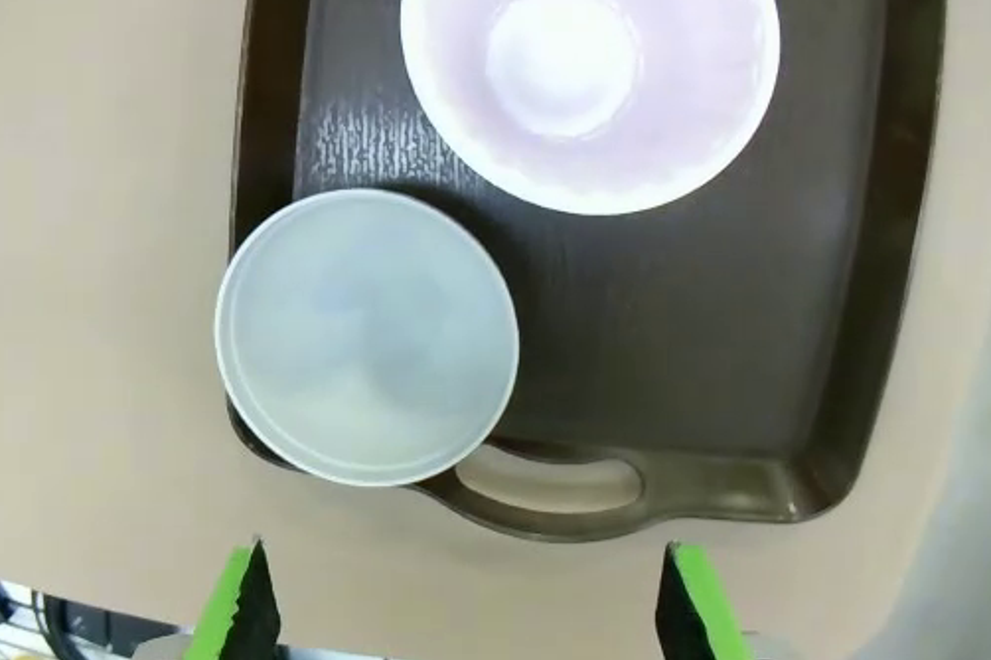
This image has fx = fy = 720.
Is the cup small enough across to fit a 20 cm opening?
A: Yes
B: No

A

